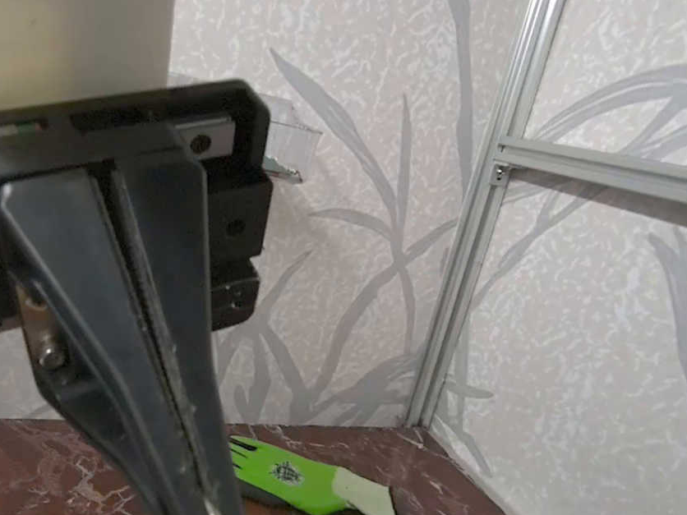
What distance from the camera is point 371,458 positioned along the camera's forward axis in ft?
2.448

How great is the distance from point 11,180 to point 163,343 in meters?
0.046

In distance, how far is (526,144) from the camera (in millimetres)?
787

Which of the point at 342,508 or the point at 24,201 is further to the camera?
the point at 342,508

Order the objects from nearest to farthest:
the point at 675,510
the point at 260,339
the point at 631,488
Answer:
the point at 675,510, the point at 631,488, the point at 260,339

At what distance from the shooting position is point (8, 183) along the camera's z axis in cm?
10.3

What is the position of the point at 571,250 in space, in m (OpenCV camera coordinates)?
(0.256, -0.002, 0.744)

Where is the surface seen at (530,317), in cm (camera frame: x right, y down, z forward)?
(22.6, 7.7, 78.4)

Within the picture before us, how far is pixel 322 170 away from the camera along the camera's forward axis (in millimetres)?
760

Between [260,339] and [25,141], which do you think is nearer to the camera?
[25,141]

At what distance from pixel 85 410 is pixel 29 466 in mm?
520

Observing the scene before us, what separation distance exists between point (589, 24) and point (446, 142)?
0.625 feet

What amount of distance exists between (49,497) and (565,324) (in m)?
0.619

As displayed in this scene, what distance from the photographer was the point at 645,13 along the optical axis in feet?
2.321

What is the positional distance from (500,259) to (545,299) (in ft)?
0.299

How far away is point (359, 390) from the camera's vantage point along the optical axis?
0.880 metres

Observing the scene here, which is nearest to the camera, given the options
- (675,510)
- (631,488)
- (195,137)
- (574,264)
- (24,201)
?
(24,201)

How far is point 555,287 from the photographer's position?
0.757 meters

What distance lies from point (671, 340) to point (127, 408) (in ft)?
2.114

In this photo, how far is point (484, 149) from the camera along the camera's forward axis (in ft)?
2.771

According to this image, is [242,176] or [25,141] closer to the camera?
[25,141]

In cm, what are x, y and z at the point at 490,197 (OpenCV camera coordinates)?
(18.8, -7.3, 84.7)

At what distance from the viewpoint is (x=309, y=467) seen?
652 mm
